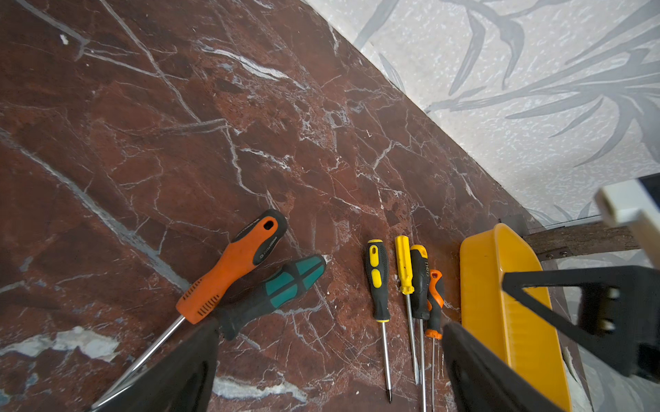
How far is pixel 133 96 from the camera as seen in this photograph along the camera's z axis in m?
0.196

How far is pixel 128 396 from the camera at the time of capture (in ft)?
0.199

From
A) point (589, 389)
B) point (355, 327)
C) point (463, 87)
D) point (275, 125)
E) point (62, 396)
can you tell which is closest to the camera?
point (62, 396)

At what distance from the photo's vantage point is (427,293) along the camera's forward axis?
0.297 m

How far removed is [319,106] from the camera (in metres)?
0.318

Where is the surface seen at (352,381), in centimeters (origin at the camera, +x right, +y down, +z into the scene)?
(2.4, 16.2, 22.6)

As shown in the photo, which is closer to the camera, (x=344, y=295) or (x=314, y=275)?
(x=314, y=275)

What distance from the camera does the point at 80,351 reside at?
13.9 centimetres

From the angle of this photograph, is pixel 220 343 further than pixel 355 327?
No

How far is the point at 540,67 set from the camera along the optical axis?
1.356 ft

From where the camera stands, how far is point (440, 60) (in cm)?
43.8

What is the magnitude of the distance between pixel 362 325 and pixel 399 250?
0.100m

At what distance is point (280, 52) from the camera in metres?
0.307

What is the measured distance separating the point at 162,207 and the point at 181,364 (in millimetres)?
147

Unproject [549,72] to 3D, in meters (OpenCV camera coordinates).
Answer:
(0.401, -0.224, 0.419)

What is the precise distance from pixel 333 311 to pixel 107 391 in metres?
0.171

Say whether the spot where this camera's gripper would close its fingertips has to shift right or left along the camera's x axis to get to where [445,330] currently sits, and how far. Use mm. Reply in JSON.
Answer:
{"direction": "right", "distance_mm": 47}

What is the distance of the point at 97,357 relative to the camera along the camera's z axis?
0.466ft

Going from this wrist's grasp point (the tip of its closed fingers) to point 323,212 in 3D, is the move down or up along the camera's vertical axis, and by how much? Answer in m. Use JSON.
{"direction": "up", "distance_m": 0.043}

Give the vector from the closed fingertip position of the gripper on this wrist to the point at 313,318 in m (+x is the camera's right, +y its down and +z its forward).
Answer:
(-0.015, 0.052, 0.129)

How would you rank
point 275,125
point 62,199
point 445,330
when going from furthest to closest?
point 275,125 > point 62,199 > point 445,330

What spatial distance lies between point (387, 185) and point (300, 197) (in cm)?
15.2

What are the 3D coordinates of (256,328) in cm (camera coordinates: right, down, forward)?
(-6.0, 9.7, 19.4)

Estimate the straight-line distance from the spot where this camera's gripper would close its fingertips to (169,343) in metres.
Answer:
0.135

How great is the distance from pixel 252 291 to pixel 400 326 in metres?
0.193

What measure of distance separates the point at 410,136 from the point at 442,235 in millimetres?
175

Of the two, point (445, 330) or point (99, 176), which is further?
point (99, 176)
